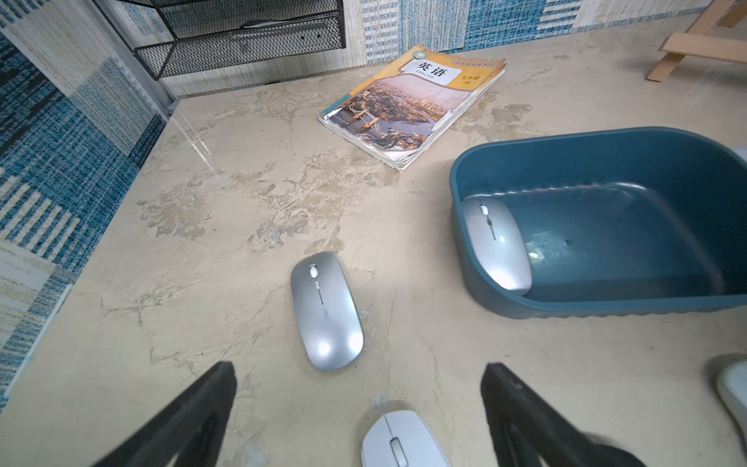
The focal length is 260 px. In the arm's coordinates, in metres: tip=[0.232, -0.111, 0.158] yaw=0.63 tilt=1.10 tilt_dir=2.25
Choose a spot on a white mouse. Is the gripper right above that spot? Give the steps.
White mouse: pixel (400, 443)
Spot straight below the gripper: (380, 405)
Offset right in the image ≈ 0.014 m
Offset up in the image ≈ -0.023 m
Image right, in the arm's axes = (cos(yaw), sin(yaw)) = (cos(0.63), sin(0.63)) = (0.808, 0.589)
Image up, in the arm's axes = (-sin(yaw), cos(yaw)) = (-0.589, 0.808)
Move = offset right * image right + offset up * image up = 0.014 * (0.808, 0.589) + (-0.023) * (-0.589, 0.808) = (0.025, -0.010) m
New position = tip + move = (0.232, -0.111) + (0.025, -0.010) = (0.257, -0.121) m
Distance to move = sqrt(0.025^2 + (-0.010)^2) = 0.027 m
Lined up (within 0.02 m)? 0.027 >= 0.02, so no
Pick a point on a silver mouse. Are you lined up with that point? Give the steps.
Silver mouse: pixel (496, 239)
Spot straight below the gripper: (380, 405)
Offset right in the image ≈ 0.116 m
Offset up in the image ≈ 0.121 m
Image right, in the arm's axes = (cos(yaw), sin(yaw)) = (cos(0.63), sin(0.63)) = (0.808, 0.589)
Image up, in the arm's axes = (-sin(yaw), cos(yaw)) = (-0.589, 0.808)
Move = offset right * image right + offset up * image up = 0.116 * (0.808, 0.589) + 0.121 * (-0.589, 0.808) = (0.022, 0.166) m
New position = tip + move = (0.232, -0.111) + (0.022, 0.166) = (0.254, 0.055) m
Distance to move = sqrt(0.022^2 + 0.166^2) = 0.167 m
Lined up (within 0.02 m)? 0.167 >= 0.02, so no
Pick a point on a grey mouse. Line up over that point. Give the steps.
Grey mouse: pixel (328, 320)
Spot straight below the gripper: (380, 405)
Offset right in the image ≈ -0.044 m
Offset up in the image ≈ 0.059 m
Image right, in the arm's axes = (cos(yaw), sin(yaw)) = (cos(0.63), sin(0.63)) = (0.808, 0.589)
Image up, in the arm's axes = (-sin(yaw), cos(yaw)) = (-0.589, 0.808)
Move = offset right * image right + offset up * image up = -0.044 * (0.808, 0.589) + 0.059 * (-0.589, 0.808) = (-0.070, 0.022) m
New position = tip + move = (0.232, -0.111) + (-0.070, 0.022) = (0.162, -0.089) m
Distance to move = sqrt((-0.070)^2 + 0.022^2) = 0.073 m
Lined up before moving (within 0.02 m)? 0.073 >= 0.02, so no
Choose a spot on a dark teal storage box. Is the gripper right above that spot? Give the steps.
Dark teal storage box: pixel (626, 205)
Spot straight below the gripper: (380, 405)
Offset right in the image ≈ 0.267 m
Offset up in the image ≈ 0.163 m
Image right, in the arm's axes = (cos(yaw), sin(yaw)) = (cos(0.63), sin(0.63)) = (0.808, 0.589)
Image up, in the arm's axes = (-sin(yaw), cos(yaw)) = (-0.589, 0.808)
Move = offset right * image right + offset up * image up = 0.267 * (0.808, 0.589) + 0.163 * (-0.589, 0.808) = (0.120, 0.289) m
New position = tip + move = (0.232, -0.111) + (0.120, 0.289) = (0.352, 0.178) m
Distance to move = sqrt(0.120^2 + 0.289^2) = 0.313 m
Lined up (within 0.02 m)? 0.313 >= 0.02, so no
